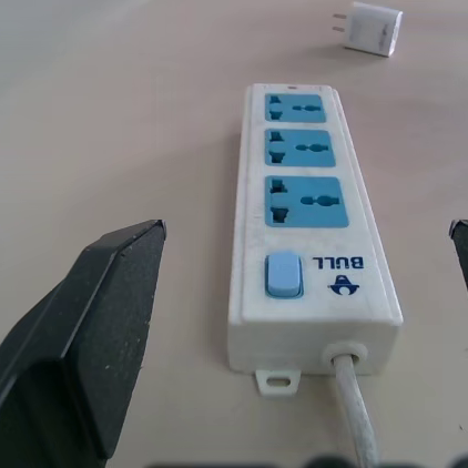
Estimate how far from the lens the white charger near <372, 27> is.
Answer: around 38.6 cm
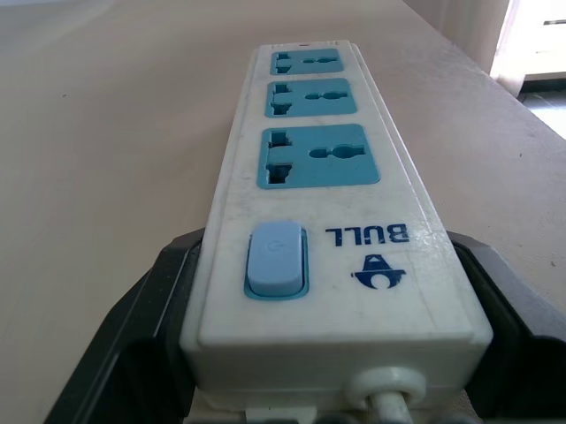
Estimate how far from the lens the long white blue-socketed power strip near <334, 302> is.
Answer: around 6.4 cm
